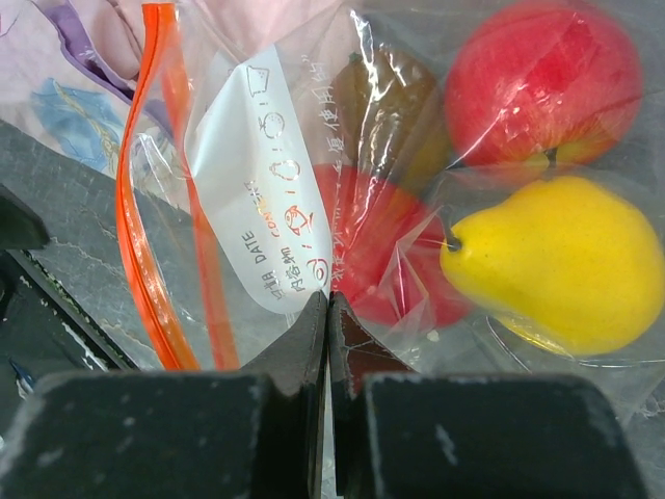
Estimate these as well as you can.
### Which of the red apple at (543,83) or the yellow pear leaves more empty space between itself and the bottom of the image?
(a) the yellow pear (b) the red apple
b

### Cropping in from just one edge, from which edge, top or bottom, would the red apple survive longer than the yellow pear?
(a) bottom (b) top
a

